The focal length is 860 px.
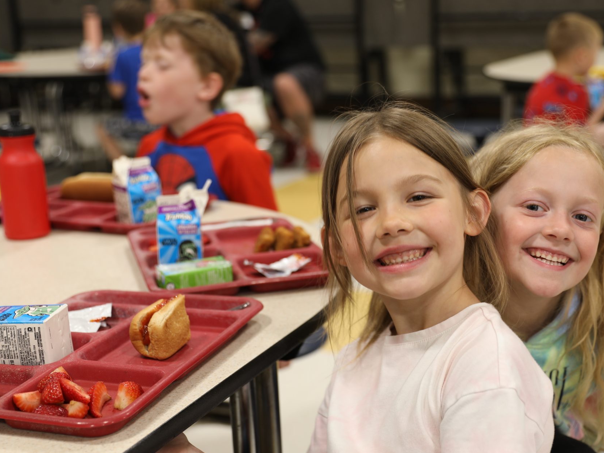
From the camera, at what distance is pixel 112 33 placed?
8.67 metres

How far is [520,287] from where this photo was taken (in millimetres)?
1335

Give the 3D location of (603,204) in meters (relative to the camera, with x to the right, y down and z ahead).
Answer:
(0.48, -0.04, 1.33)

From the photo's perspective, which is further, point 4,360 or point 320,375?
point 320,375

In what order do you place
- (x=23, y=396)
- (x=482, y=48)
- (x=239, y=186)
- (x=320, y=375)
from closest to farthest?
(x=23, y=396)
(x=239, y=186)
(x=320, y=375)
(x=482, y=48)

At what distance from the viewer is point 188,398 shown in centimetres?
110

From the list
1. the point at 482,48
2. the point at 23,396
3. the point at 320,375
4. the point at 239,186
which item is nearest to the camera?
the point at 23,396

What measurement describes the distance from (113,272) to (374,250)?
2.21 feet

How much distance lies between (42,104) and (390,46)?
343 cm

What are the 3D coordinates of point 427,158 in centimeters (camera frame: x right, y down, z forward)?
(16, -9, 112)

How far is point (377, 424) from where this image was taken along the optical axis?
1.11 metres

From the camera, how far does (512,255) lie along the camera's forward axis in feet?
4.23

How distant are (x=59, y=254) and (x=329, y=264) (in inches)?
27.6

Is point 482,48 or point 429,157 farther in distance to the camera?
point 482,48

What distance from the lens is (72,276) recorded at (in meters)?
1.59

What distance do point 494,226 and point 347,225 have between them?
0.31 metres

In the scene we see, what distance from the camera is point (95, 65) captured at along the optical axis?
5.41m

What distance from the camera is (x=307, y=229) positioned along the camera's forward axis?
1833 millimetres

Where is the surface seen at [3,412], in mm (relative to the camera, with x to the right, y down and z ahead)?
(-350, 220, 1028)

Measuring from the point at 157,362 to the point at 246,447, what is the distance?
14.4 inches

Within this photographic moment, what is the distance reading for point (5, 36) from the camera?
30.2 ft

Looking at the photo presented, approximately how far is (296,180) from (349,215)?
15.3ft

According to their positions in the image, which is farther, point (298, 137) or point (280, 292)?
point (298, 137)
